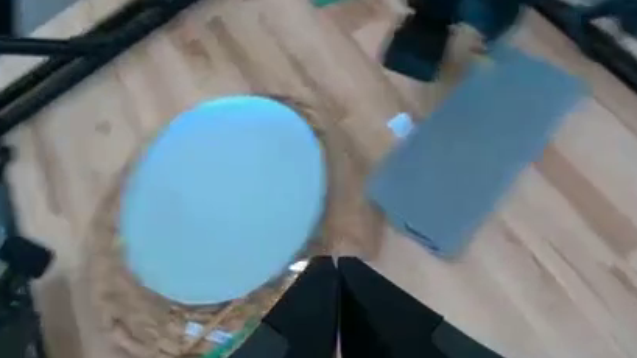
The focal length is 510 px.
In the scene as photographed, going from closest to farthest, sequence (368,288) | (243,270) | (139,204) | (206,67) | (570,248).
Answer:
(368,288)
(570,248)
(243,270)
(139,204)
(206,67)

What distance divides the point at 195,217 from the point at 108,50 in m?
0.36

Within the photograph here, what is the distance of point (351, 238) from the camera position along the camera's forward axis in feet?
1.78

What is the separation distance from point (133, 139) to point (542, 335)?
56.6 cm

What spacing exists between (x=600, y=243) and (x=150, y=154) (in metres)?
0.53

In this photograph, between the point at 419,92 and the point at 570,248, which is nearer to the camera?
the point at 570,248

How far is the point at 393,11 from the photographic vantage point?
0.68 m

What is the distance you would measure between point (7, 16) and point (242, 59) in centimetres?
135.2

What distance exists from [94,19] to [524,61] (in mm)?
687

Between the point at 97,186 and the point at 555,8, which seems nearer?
the point at 555,8

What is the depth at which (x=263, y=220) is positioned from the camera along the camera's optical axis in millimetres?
578

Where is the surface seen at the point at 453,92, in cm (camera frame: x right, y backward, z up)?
(15.6, -60.0, 10.0)

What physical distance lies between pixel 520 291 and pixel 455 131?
188mm

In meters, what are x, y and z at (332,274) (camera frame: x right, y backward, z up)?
(0.002, -0.094, -0.018)

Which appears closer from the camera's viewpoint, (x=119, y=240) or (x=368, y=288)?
(x=368, y=288)

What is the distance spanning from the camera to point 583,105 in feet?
1.81

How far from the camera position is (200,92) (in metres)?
0.71

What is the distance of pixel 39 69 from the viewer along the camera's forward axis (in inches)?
32.01

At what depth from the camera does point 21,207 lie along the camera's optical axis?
28.24 inches

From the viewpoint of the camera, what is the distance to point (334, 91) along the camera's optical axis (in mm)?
650

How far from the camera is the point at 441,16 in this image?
52.2cm

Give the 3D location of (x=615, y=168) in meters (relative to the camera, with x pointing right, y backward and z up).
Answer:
(0.292, -0.513, 0.010)

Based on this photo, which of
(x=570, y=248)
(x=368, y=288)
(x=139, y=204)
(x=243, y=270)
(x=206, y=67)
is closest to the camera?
(x=368, y=288)
